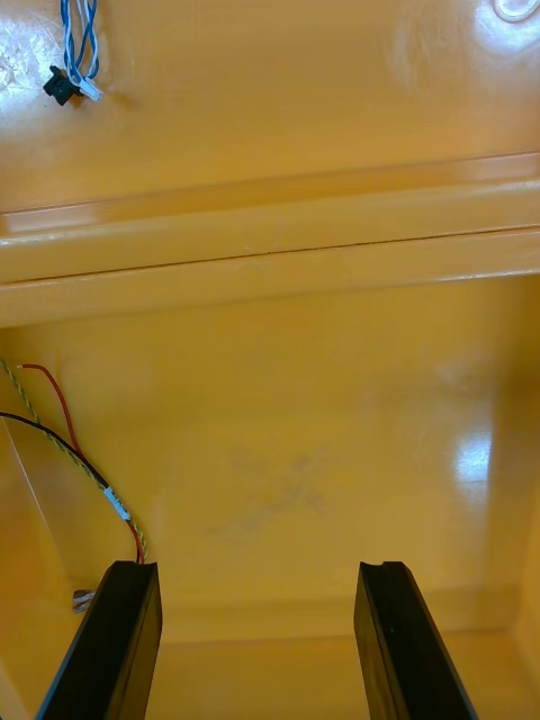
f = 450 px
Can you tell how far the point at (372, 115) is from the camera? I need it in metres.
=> 0.182 metres
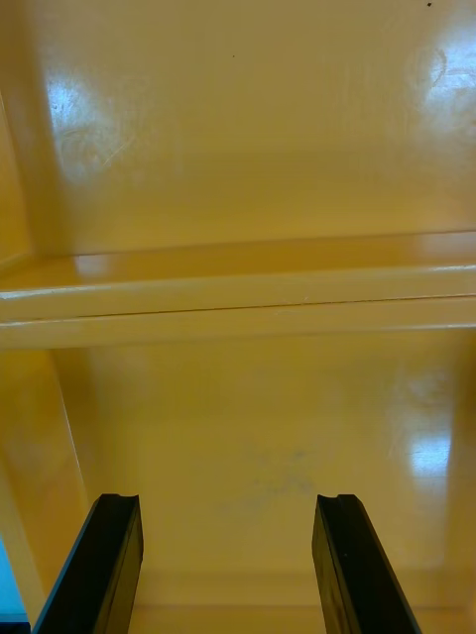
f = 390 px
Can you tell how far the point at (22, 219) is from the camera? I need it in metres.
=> 0.229 metres
